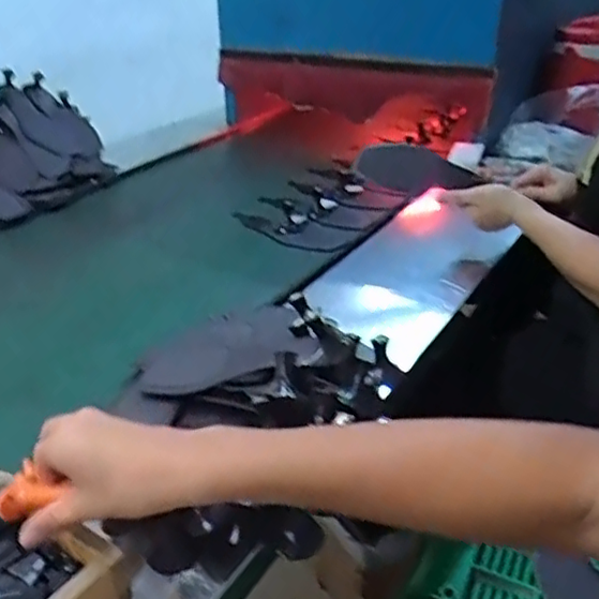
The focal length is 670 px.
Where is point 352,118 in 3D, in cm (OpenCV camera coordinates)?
(12.1, -41.9, 153.6)

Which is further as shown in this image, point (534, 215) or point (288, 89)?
point (288, 89)

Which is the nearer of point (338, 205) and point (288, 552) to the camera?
point (288, 552)

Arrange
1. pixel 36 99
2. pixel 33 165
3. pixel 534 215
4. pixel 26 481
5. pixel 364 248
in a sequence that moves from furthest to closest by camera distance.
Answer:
pixel 36 99, pixel 33 165, pixel 364 248, pixel 534 215, pixel 26 481

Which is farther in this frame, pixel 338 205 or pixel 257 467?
pixel 338 205

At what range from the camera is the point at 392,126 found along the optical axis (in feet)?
5.39

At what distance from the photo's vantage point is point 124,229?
111.5 centimetres

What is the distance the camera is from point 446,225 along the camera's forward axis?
1.05 meters

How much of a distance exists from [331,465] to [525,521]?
110mm

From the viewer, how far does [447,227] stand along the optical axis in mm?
1054

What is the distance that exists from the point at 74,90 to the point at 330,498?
6.572 feet

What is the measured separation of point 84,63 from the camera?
2.06 meters

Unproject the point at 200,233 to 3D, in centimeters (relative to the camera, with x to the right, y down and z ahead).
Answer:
(-16.4, -11.1, 110.7)

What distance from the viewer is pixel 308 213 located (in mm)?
1192

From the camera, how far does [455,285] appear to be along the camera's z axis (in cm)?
91.3

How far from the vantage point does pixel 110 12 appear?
2078mm

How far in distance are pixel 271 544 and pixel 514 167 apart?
3.090ft

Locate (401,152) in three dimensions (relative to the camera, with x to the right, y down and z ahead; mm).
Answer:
(153, -221, 1003)

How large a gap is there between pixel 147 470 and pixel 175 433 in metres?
0.03

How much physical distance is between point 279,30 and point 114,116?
75.0 cm

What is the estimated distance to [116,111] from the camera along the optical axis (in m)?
2.11

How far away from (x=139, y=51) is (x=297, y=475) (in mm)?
1973

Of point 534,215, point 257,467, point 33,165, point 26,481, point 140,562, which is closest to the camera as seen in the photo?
point 257,467
